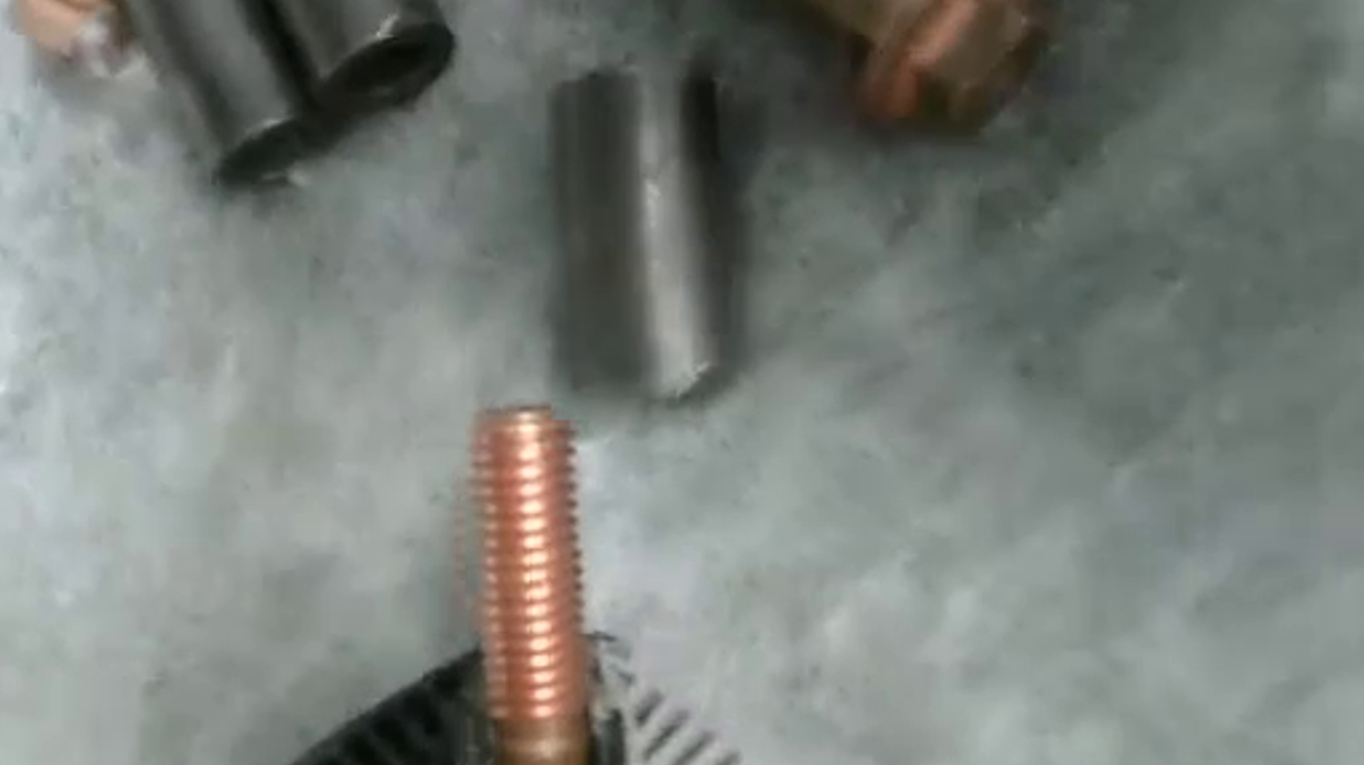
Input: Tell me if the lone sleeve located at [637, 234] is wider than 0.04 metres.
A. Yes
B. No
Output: B
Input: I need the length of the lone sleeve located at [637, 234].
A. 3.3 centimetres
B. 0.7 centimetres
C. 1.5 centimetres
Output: A
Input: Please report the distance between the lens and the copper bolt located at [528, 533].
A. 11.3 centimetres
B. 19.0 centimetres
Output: A
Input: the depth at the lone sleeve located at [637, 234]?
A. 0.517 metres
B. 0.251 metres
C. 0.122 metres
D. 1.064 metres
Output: C
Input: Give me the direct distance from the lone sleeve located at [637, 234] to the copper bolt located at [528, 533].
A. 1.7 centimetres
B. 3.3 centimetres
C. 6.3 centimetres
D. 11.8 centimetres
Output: B
